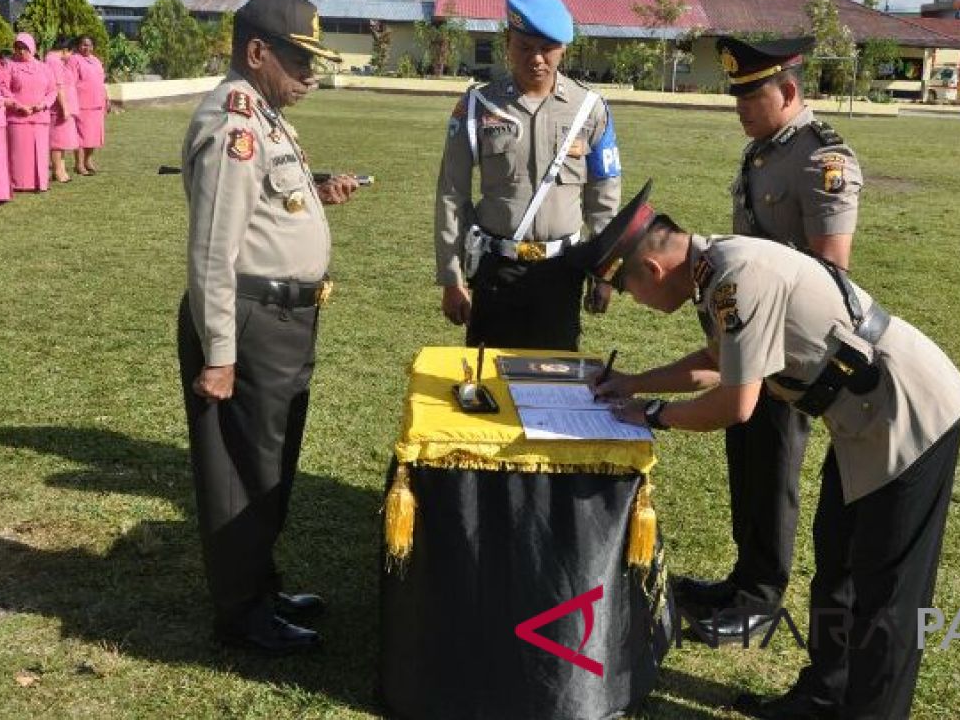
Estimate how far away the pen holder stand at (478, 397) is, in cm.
304.3
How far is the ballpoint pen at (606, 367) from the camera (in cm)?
319.7
